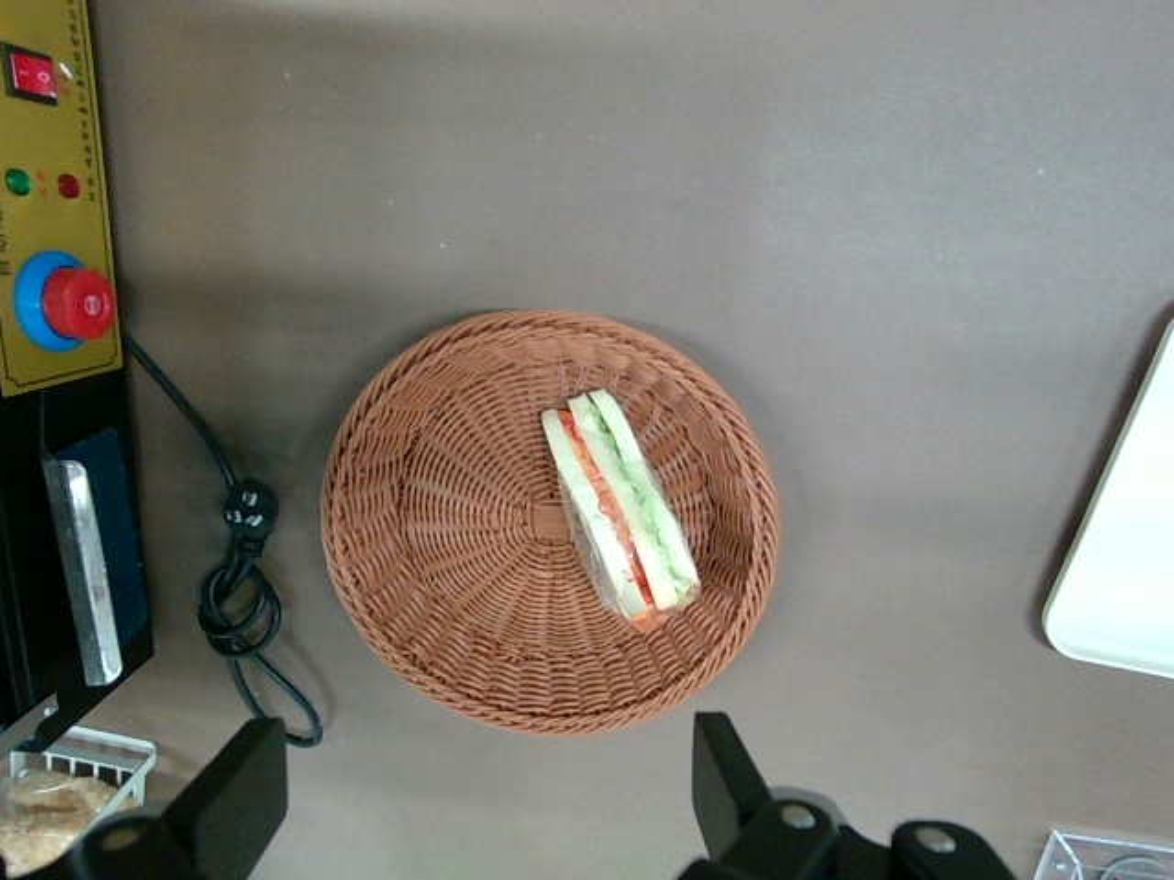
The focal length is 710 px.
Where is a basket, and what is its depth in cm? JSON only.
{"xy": [439, 552], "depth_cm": 51.0}
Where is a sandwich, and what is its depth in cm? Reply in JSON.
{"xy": [622, 510], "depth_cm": 40.5}
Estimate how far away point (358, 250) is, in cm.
46.3
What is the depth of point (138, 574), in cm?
51.6
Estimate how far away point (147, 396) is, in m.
0.50
